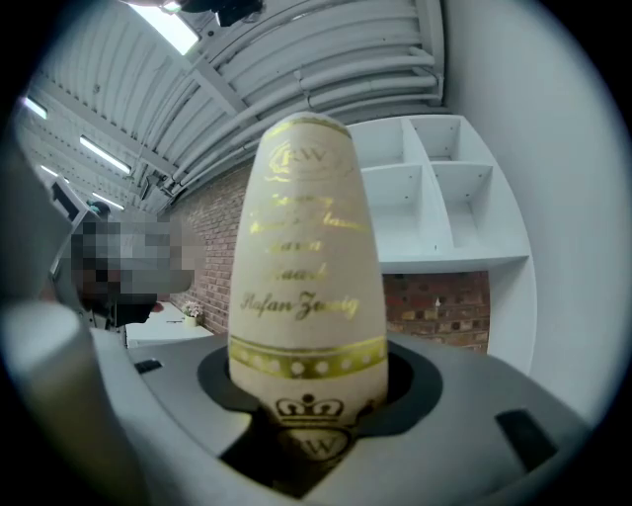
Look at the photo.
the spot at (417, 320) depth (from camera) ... 53.9 cm.
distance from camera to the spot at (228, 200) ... 136.1 cm.
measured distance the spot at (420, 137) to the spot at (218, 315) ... 169.9 cm.
